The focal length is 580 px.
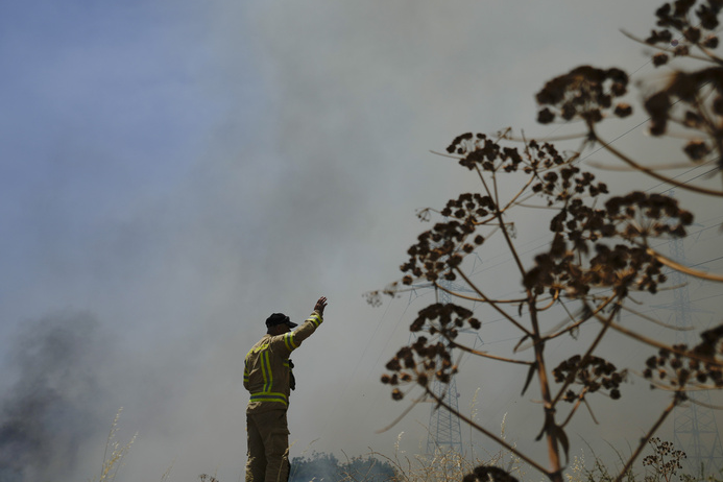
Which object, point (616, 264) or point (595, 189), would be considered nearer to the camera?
point (616, 264)

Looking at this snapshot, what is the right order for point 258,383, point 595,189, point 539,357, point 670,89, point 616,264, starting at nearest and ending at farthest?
point 670,89, point 616,264, point 539,357, point 595,189, point 258,383

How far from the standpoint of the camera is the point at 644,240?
6.35 feet

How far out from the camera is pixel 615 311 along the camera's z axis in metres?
2.20

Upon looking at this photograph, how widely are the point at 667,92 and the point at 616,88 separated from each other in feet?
2.10

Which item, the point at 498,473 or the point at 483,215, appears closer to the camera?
the point at 498,473

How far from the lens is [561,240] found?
235cm

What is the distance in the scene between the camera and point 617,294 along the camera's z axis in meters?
2.14

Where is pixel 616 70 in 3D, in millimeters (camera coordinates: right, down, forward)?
(893, -597, 1948)

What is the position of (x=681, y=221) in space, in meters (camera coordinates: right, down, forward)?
(1.21, -0.07, 2.10)

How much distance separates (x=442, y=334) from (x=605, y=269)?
0.97 m

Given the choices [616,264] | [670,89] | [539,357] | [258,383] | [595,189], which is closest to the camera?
[670,89]

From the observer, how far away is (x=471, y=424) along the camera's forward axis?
7.67ft

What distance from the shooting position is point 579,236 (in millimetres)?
2438

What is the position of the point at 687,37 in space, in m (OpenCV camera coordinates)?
(1.10, -0.69, 1.85)

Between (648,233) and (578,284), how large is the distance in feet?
1.03

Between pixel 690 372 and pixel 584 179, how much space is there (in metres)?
1.05

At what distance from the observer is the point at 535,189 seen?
2.99 m

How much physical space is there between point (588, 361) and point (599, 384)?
0.14m

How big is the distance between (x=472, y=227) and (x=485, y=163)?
1.17 feet

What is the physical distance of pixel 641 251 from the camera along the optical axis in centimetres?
202

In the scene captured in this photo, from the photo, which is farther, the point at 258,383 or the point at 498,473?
the point at 258,383

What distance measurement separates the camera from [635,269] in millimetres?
1973
